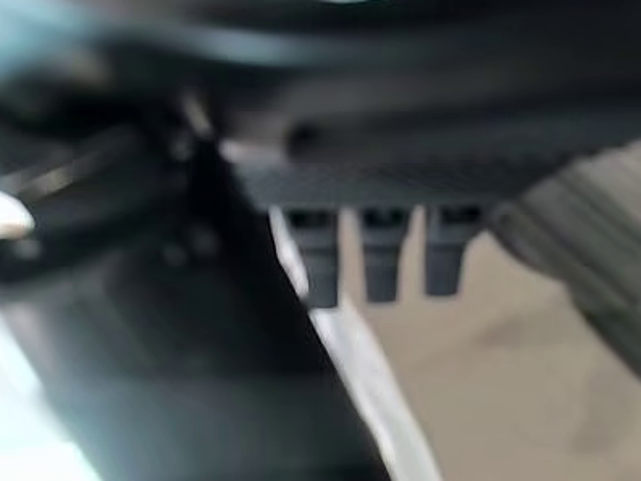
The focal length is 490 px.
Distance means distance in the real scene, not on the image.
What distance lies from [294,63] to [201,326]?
0.032 meters

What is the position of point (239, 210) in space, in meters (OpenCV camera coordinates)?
(-0.010, -0.004, 0.065)

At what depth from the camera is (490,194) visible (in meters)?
0.073

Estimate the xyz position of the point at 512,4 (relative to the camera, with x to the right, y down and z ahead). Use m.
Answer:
(0.019, -0.023, 0.049)

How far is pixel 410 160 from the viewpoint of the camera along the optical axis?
0.066 metres

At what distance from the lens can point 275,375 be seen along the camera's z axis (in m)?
0.066

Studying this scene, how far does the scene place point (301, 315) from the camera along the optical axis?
71mm

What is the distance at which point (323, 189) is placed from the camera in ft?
0.254

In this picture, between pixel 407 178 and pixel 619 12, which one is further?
pixel 407 178

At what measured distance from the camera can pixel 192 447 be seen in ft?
0.208

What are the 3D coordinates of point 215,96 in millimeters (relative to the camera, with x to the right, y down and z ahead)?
(-11, -15, 58)

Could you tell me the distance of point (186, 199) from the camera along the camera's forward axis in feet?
0.197

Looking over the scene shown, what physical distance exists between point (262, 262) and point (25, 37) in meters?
0.033

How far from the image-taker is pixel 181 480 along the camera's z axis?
6.4 cm

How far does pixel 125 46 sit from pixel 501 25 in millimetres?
37

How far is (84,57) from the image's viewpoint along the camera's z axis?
53mm

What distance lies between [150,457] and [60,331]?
20 mm

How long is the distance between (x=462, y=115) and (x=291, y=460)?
0.051m

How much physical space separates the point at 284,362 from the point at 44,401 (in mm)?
30
